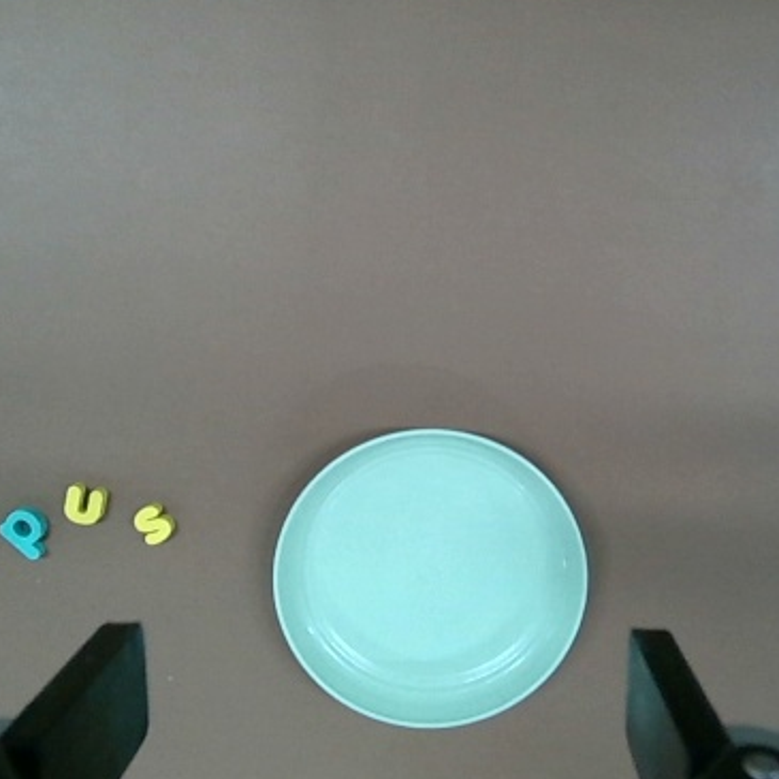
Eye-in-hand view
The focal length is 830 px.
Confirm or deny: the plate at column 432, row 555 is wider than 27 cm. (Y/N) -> N
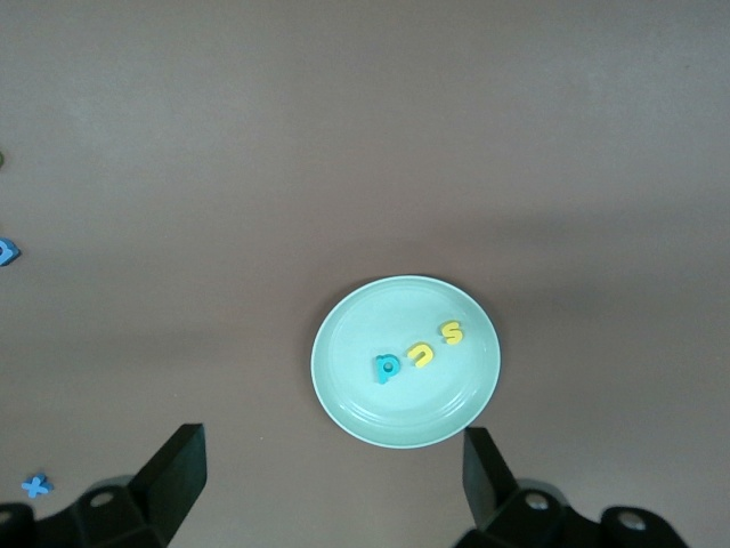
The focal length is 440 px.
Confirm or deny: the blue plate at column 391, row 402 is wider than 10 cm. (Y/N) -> Y
